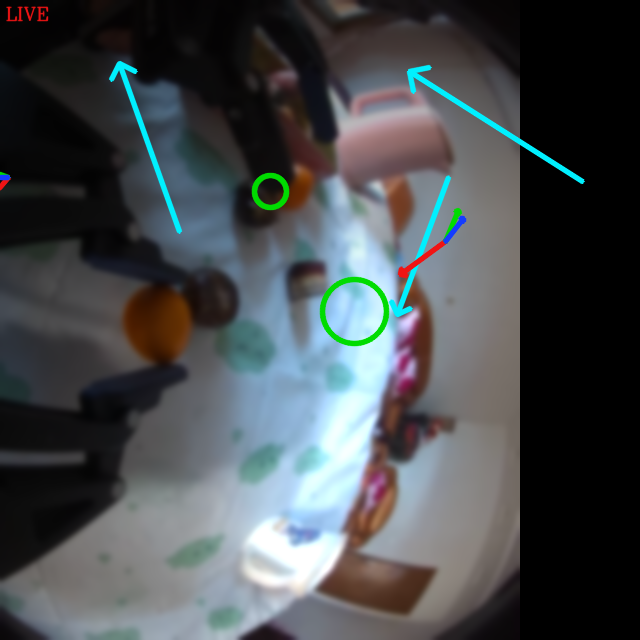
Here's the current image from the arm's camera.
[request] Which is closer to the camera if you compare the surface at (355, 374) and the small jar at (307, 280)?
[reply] small jar at (307, 280)
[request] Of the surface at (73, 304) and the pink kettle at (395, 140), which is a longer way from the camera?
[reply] pink kettle at (395, 140)
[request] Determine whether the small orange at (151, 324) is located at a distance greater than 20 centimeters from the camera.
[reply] no
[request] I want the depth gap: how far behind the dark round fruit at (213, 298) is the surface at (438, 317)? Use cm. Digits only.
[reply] 214.9
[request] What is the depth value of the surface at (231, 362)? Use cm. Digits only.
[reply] 18.3
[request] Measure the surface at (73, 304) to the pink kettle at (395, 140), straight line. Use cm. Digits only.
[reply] 47.4
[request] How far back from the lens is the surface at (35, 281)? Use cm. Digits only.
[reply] 8.7
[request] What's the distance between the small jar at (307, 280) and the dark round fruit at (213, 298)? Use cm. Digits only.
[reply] 11.0
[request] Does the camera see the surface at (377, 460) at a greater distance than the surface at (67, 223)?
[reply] yes
